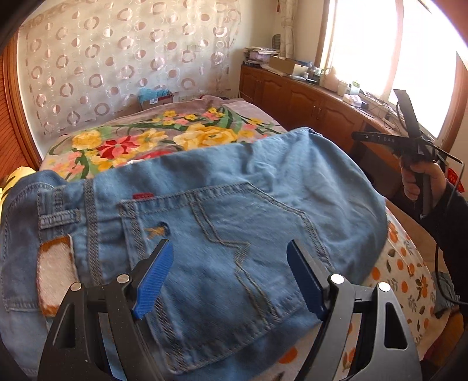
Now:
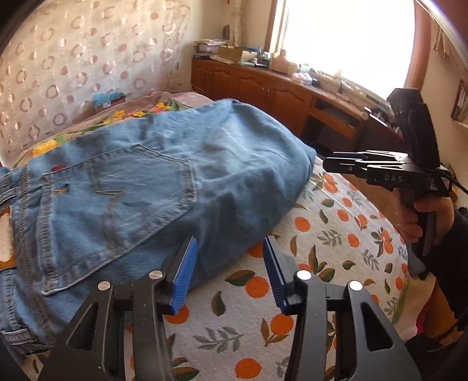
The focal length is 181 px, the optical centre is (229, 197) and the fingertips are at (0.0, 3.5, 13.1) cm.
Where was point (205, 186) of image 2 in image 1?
[335, 251]
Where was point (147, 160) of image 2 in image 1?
[262, 206]
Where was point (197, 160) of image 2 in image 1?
[312, 213]
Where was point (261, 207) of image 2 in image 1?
[363, 267]
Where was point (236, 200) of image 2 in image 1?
[354, 265]
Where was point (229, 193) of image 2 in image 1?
[352, 260]
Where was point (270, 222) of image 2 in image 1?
[363, 277]
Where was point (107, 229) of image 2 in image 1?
[252, 293]
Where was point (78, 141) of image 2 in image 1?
[165, 162]
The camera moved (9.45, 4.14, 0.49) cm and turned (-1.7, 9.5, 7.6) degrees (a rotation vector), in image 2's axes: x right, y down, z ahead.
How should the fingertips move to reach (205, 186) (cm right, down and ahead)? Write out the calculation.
Match in image 1: (335, 251)
Lens distortion: too large to triangulate
Depth by eye ≈ 15.2 cm
Right of the camera = (x − centre x) × depth ÷ focal length = (205 − 229) × 15.2 ÷ 181 = -2.0 cm
Down from the camera = (y − centre y) × depth ÷ focal length = (186 − 197) × 15.2 ÷ 181 = -0.9 cm
From the fingertips = (right, down, depth) − fingertips = (-2.0, -0.9, 15.2) − (0.0, 3.5, 13.1) = (-2.0, -4.4, 2.1) cm
Is that point where the fingertips would close? no
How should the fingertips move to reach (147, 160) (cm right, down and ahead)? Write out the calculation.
Match in image 1: (262, 206)
Lens distortion: too large to triangulate
Depth by eye ≈ 18.1 cm
Right of the camera ≈ -9.1 cm
Down from the camera ≈ -4.0 cm
From the fingertips = (right, down, depth) − fingertips = (-9.1, -4.0, 18.1) − (0.0, 3.5, 13.1) = (-9.1, -7.5, 5.0) cm
Is that point where the fingertips would close? no
